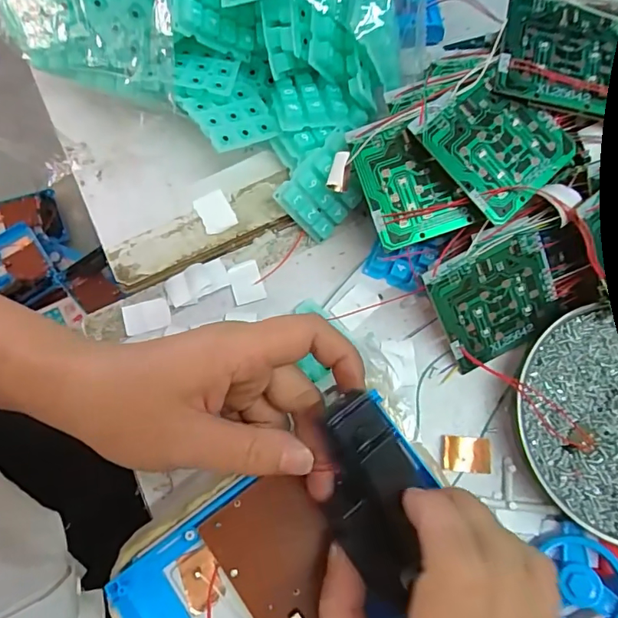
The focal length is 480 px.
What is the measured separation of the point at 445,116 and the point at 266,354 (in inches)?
6.43

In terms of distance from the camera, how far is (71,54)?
0.951 ft

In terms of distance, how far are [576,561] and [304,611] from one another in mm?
152

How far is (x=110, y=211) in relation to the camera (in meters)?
0.315

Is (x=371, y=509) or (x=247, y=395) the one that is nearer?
(x=371, y=509)

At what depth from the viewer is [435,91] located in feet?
0.901

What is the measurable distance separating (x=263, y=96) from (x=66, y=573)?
0.988 feet

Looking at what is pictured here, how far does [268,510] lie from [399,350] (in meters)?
0.125

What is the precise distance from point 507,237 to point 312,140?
133 mm

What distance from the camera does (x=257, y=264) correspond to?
1.043ft

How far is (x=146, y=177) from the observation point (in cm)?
32.6

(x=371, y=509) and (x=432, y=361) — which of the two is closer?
(x=371, y=509)

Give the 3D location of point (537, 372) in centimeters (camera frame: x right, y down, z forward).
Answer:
(13.8, 3.8, 28.8)

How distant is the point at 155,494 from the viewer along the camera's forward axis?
0.932 ft

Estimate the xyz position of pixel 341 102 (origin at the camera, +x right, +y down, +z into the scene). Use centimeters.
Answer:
(2.1, -13.0, 30.2)

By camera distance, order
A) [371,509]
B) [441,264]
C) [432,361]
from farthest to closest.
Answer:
[432,361] → [441,264] → [371,509]

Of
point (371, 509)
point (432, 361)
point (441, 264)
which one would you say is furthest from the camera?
point (432, 361)

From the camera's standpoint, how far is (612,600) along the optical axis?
25.2 centimetres

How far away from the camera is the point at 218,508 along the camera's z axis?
0.801 feet

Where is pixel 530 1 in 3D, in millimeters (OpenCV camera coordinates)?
(128, -178, 278)

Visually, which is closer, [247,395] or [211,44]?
[247,395]

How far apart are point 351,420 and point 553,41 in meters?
0.244

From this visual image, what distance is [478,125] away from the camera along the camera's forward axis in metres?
0.263
